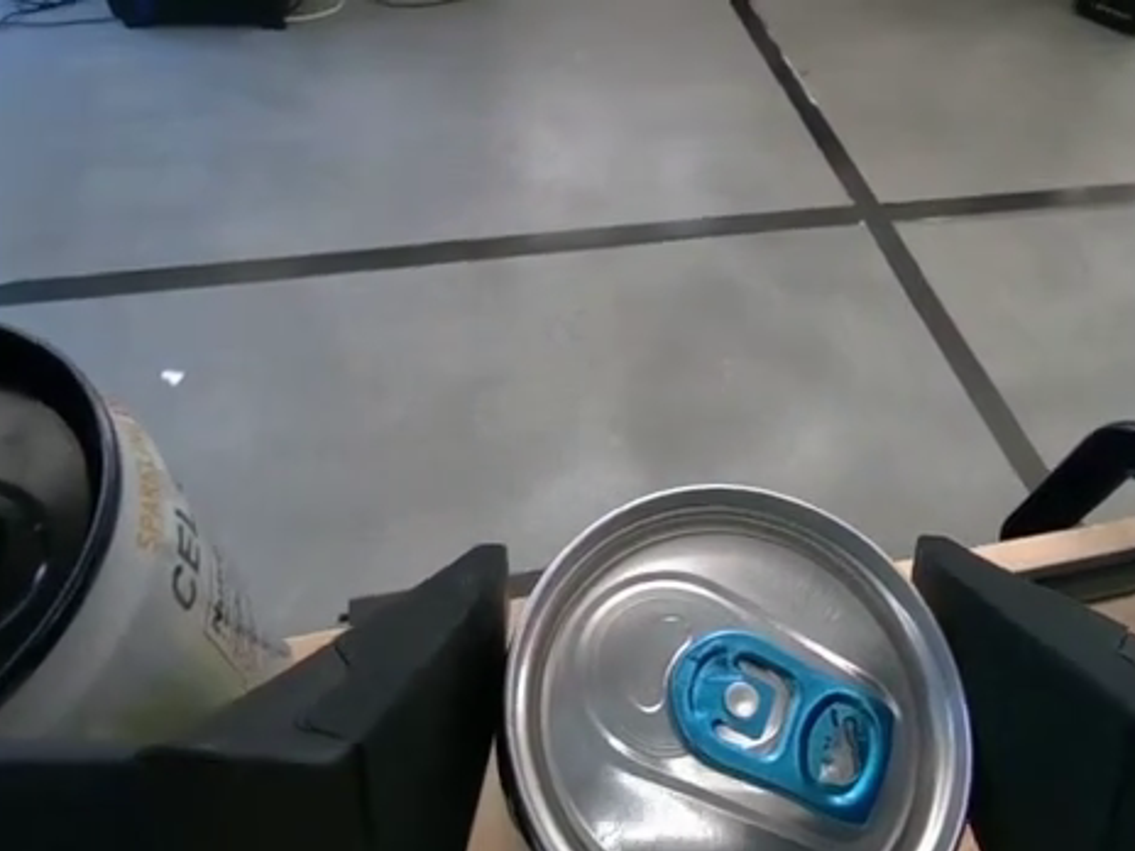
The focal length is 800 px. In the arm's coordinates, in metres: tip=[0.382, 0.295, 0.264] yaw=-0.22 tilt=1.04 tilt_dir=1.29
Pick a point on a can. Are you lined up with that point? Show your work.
Can: pixel (735, 698)
Spot straight below the gripper: (702, 584)
Error right in the image ≈ 0.001 m
Error up in the image ≈ -0.019 m
Image right, in the arm's axes = (cos(yaw), sin(yaw)) = (cos(-0.22), sin(-0.22)) = (0.976, -0.218)
Image up, in the arm's axes = (-sin(yaw), cos(yaw)) = (0.218, 0.976)
Move = error right × image right + error up × image up = 0.001 × (0.976, -0.218) + (-0.019) × (0.218, 0.976) = (-0.003, -0.019) m
Target = tip + move = (0.382, 0.295) + (-0.003, -0.019) = (0.379, 0.276) m
Distance to move = √((-0.003)² + (-0.019)²) = 0.019 m
Lined up (within 0.02 m)? 0.019 < 0.02, so yes
